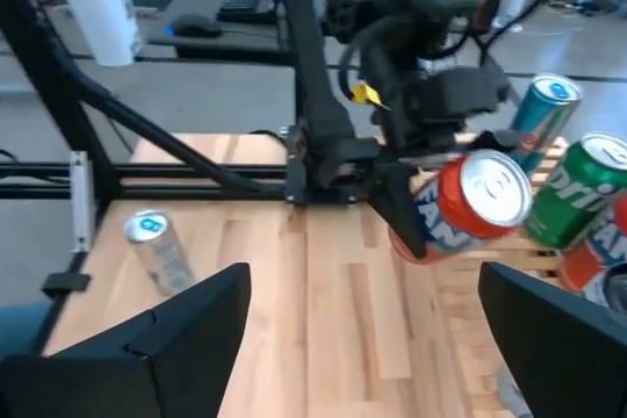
If a flashlight at the lid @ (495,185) were aimed straight at the green sprite can @ (596,173), which way across the photo would its beam point, left or right?
Right
To move the view from the green sprite can @ (596,173) over to the lid, should the frame pan right or left?
Left
